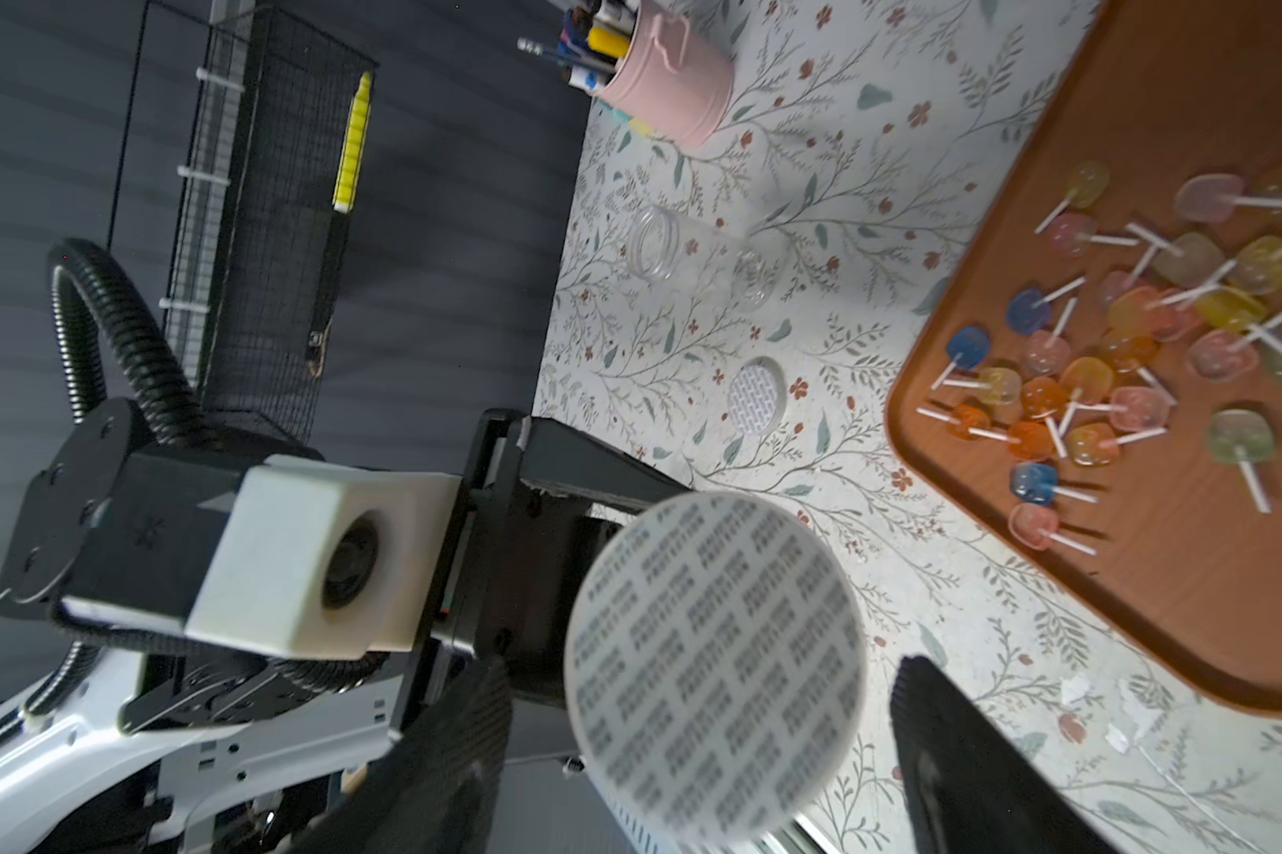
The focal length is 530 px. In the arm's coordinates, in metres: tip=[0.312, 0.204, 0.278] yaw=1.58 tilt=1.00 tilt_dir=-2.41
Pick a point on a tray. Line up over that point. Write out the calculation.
Tray: pixel (1275, 42)
Where the gripper would land: (711, 689)
Gap right in the picture ≈ 0.106 m
Gap up in the picture ≈ 0.226 m
Picture right, in the arm's axes = (cos(yaw), sin(yaw)) = (cos(1.58), sin(1.58)) = (-0.009, 1.000)
Picture up, in the arm's axes = (-sin(yaw), cos(yaw)) = (-1.000, -0.009)
Move = gap right × picture right + gap up × picture up = 0.106 × (-0.009, 1.000) + 0.226 × (-1.000, -0.009) = (-0.227, 0.104) m
Target = tip + move = (0.312, 0.204) + (-0.227, 0.104) = (0.085, 0.308) m
Length of the move = √((-0.227)² + 0.104²) = 0.250 m
Lined up before the move (within 0.02 m)? 0.250 ≥ 0.02, so no
